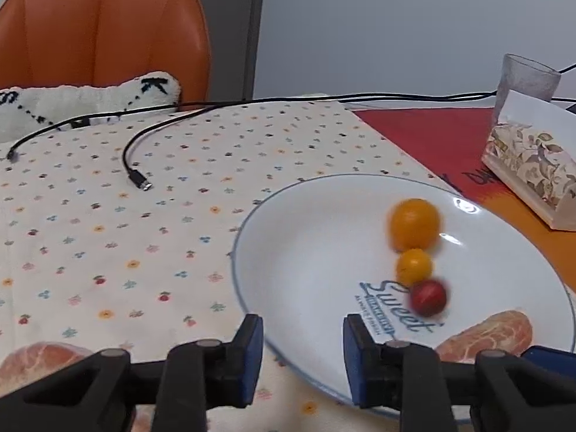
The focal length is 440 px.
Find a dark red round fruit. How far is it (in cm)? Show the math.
Location: (428, 296)
Endpoints: (409, 298), (447, 298)
Size in the image = 447 − 409 = 38 px
Real size ≈ 2.3 cm
Depth = focal length × real size / size in the image = 440 × 2.3 / 38 = 26.6 cm
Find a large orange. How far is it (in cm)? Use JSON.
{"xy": [415, 219], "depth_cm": 28.9}
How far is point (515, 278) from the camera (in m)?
0.273
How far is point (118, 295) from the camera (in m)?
0.245
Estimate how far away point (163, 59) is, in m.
0.710
